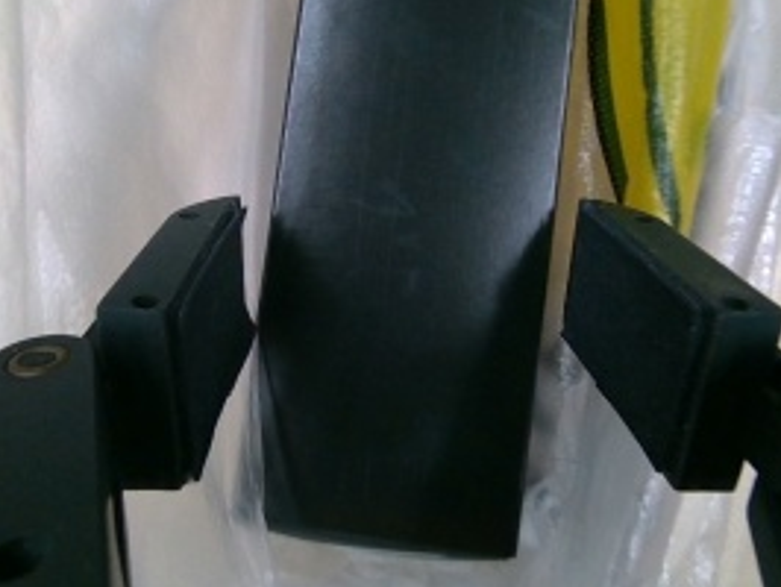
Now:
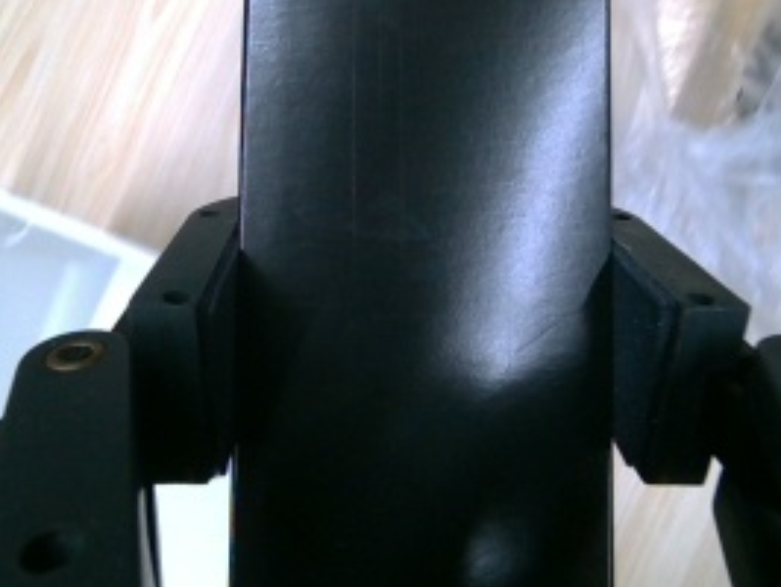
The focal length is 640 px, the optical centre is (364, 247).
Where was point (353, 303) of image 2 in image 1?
moved
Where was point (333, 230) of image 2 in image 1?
moved
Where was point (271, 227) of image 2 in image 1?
moved
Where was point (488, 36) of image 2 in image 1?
moved
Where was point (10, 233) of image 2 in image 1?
out of view
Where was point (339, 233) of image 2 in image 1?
moved
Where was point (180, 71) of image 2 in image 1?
out of view
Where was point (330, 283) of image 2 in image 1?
moved
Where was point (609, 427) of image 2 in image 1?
on the gripper
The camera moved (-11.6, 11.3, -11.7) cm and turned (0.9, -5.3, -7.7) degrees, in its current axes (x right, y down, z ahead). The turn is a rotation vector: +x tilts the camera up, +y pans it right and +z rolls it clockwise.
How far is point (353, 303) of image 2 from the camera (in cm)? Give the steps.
Match in image 1: it moved, so can't triangulate
Estimated depth: about 9.0 cm
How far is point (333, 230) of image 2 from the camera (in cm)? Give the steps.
Match in image 1: it moved, so can't triangulate
Estimated depth: about 9.1 cm
